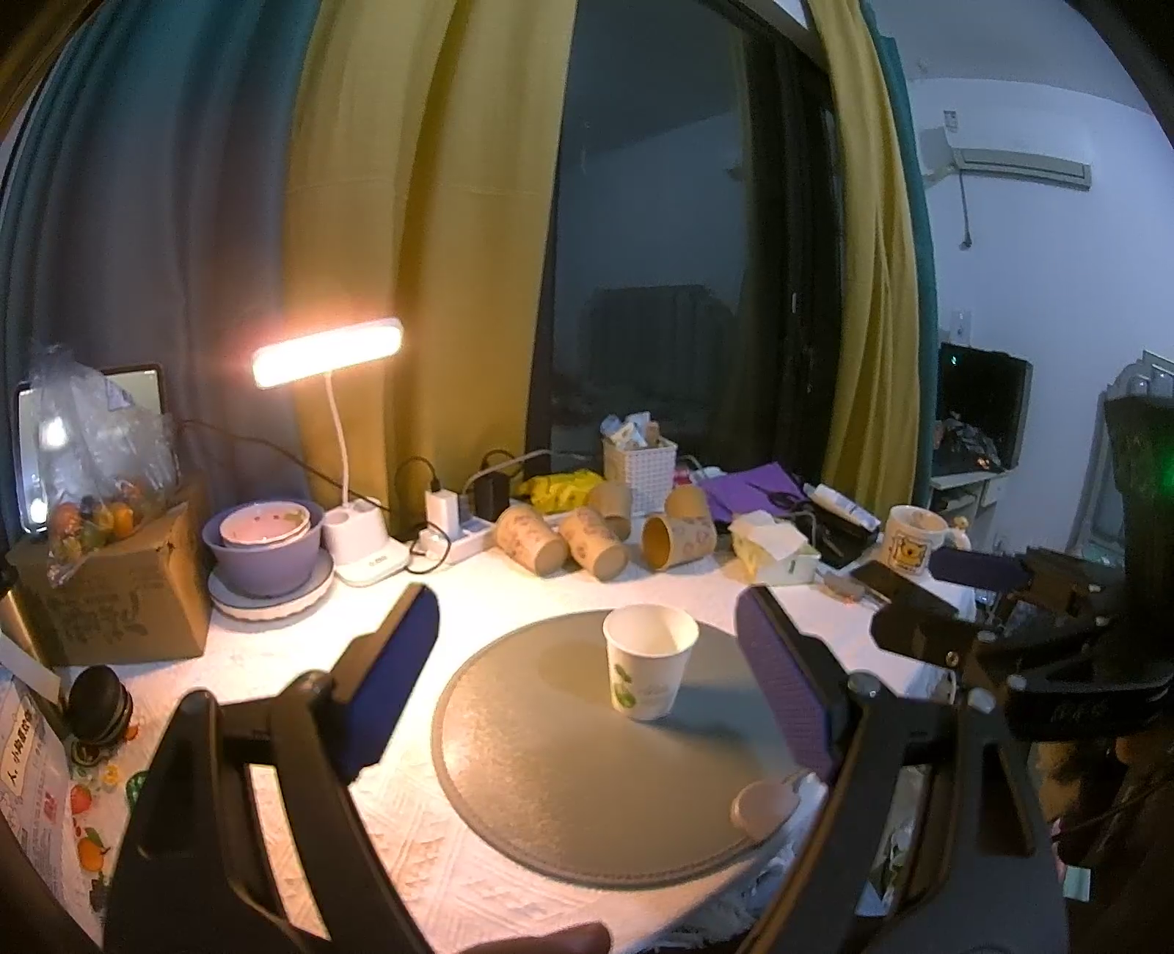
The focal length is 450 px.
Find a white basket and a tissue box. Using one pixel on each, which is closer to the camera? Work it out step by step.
White basket: at (650, 468), depth ≈ 71.6 cm
Tissue box: at (776, 555), depth ≈ 50.5 cm
Comparison: 50.5 < 71.6
Closer: tissue box
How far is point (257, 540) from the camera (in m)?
0.431
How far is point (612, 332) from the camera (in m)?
0.889
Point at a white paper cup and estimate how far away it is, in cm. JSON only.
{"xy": [650, 641], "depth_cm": 35.5}
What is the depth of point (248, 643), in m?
0.349
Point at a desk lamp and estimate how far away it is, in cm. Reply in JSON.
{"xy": [365, 555], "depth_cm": 53.8}
